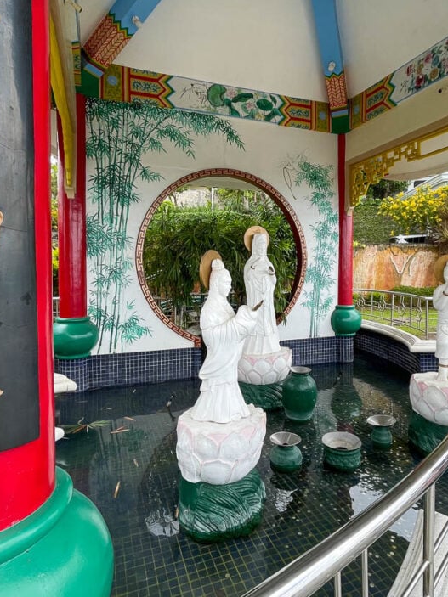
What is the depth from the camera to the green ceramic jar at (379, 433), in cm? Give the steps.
Opposite edges: (381, 413), (381, 449)
Actual size across the view ≈ 33.0 cm
Apparent size = 449 − 413 = 36 px
Focal length ≈ 390 px
Depth = focal length × actual size / apparent size = 390 × 33.0 / 36 = 357.5 cm
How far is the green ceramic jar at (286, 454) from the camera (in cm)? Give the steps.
Opposite edges: (286, 431), (286, 472)
Actual size across the view ≈ 35.1 cm
Apparent size = 472 − 431 = 41 px
Depth = focal length × actual size / apparent size = 390 × 35.1 / 41 = 333.9 cm
